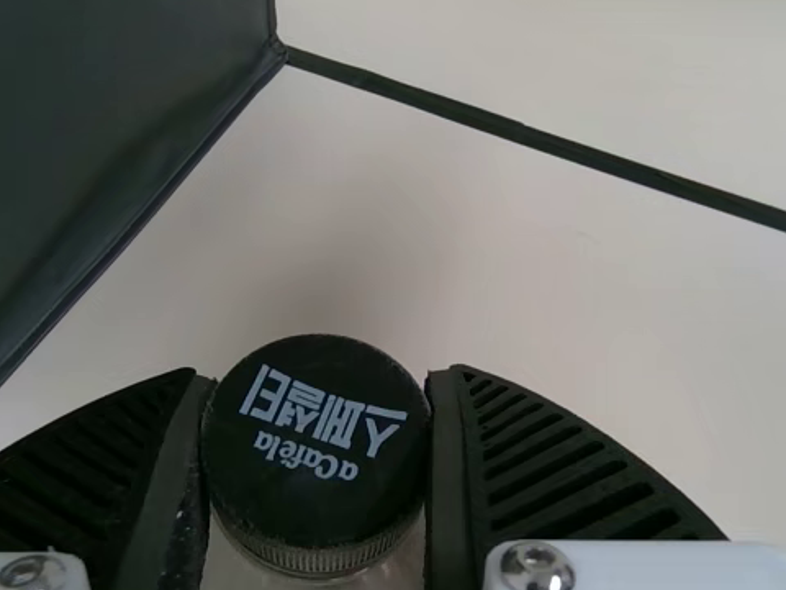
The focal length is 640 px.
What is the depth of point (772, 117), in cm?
39.8
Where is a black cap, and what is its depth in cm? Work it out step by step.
Pixel: (313, 454)
Edges: (305, 569), (323, 337)
Apparent size = sqrt((323 - 305)^2 + (569 - 337)^2) = 233 px
Actual size ≈ 4.0 cm
Depth = focal length * actual size / apparent size = 640 * 4.0 / 233 = 11.0 cm
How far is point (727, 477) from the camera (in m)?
0.274
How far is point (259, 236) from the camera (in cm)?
34.1
